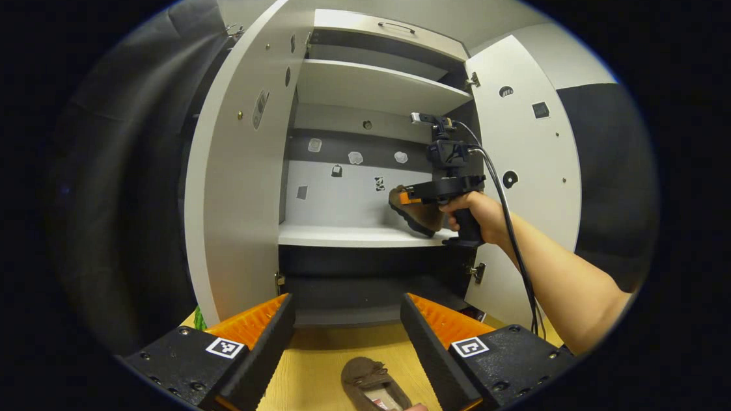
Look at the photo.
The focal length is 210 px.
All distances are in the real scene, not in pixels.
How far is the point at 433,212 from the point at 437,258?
28.4 centimetres

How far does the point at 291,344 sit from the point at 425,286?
39.1 centimetres

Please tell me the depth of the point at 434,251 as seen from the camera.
65.2 centimetres

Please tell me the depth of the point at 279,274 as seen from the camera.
32.6 centimetres

